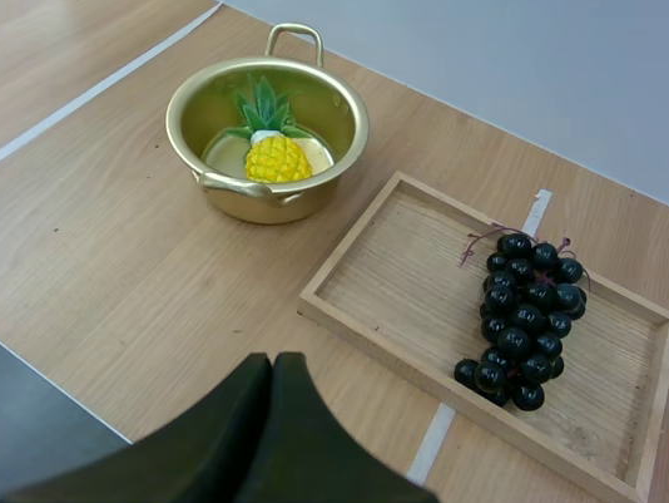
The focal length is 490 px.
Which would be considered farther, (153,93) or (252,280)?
(153,93)

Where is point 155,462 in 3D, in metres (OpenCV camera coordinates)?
(-0.023, 0.027, 0.063)

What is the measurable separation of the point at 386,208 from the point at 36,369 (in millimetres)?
299

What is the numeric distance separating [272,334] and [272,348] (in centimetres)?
1.1

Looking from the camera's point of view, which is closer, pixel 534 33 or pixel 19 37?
pixel 534 33

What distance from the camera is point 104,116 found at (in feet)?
1.563

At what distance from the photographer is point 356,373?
35.8cm

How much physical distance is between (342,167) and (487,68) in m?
0.223

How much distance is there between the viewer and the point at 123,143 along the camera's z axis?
18.07 inches

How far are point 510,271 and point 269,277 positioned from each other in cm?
18.8

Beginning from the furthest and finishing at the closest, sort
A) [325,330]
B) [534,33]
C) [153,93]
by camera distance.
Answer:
[153,93] → [534,33] → [325,330]

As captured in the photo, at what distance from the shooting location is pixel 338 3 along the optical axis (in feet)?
1.714

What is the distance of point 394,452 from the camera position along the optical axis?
329 millimetres

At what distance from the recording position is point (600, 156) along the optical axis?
1.607ft

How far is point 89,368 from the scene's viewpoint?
33.9 centimetres

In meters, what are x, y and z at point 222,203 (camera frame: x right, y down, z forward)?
(-0.093, -0.040, 0.403)

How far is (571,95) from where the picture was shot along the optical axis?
463mm

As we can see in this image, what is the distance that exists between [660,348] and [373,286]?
0.741 ft

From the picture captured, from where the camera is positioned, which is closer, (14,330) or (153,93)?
(14,330)

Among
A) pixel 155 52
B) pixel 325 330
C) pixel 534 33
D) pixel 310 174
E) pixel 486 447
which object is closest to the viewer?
pixel 486 447

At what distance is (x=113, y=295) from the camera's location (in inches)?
14.60

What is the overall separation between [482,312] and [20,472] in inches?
37.92

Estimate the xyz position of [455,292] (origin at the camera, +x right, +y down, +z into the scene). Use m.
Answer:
(0.098, 0.033, 0.394)
